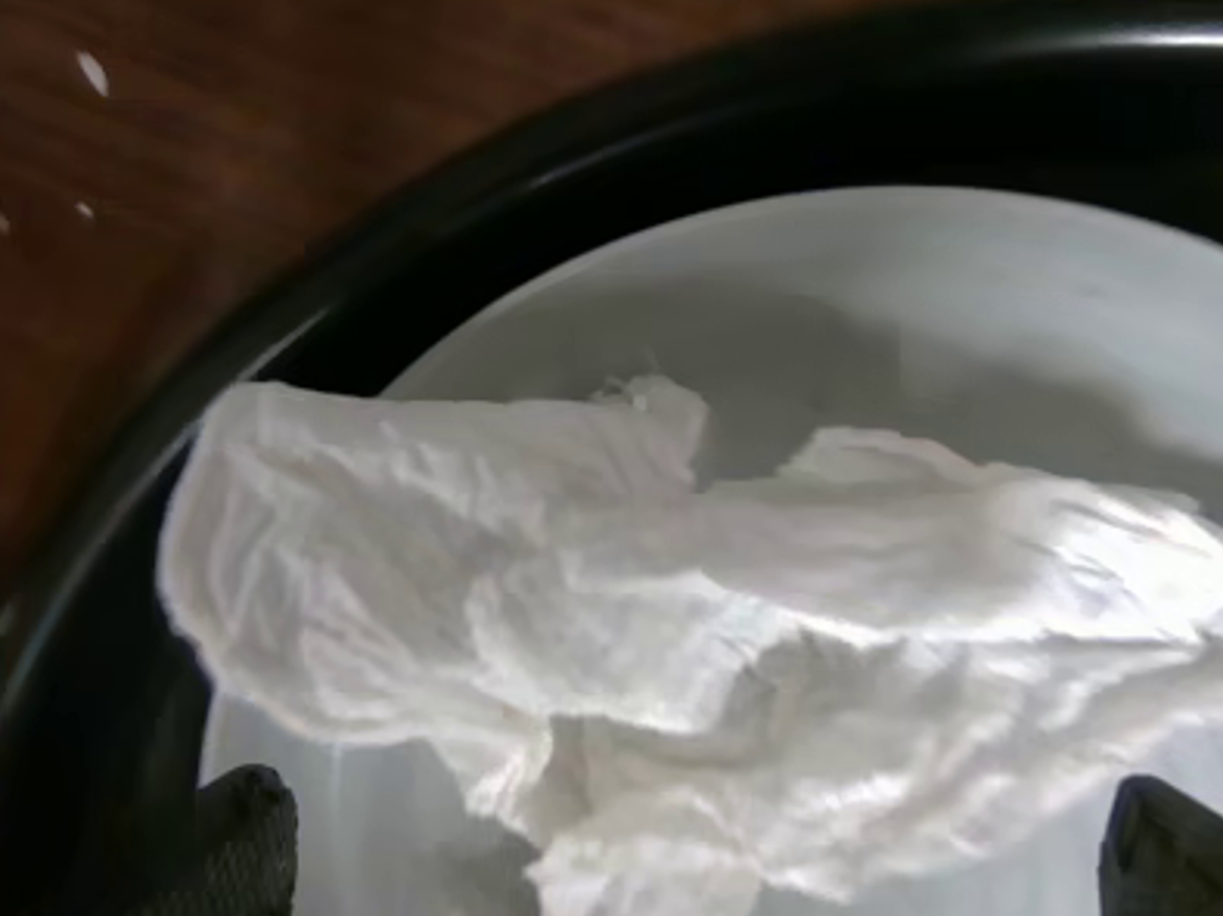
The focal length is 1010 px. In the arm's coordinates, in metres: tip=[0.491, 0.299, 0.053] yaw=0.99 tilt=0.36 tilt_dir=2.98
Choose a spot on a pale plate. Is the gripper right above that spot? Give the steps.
Pale plate: at (1016, 327)
Going straight down, the gripper lands at: (732, 708)
Error right in the picture ≈ 0.033 m
Error up in the picture ≈ 0.047 m
Picture right, in the arm's axes = (cos(yaw), sin(yaw)) = (cos(0.99), sin(0.99)) = (0.549, 0.836)
Picture up, in the arm's axes = (-sin(yaw), cos(yaw)) = (-0.836, 0.549)
Move = error right × picture right + error up × picture up = 0.033 × (0.549, 0.836) + 0.047 × (-0.836, 0.549) = (-0.021, 0.053) m
Target = tip + move = (0.491, 0.299) + (-0.021, 0.053) = (0.470, 0.352) m
Length of the move = √((-0.021)² + 0.053²) = 0.057 m
Lined up (within 0.02 m)? 0.057 ≥ 0.02, so no
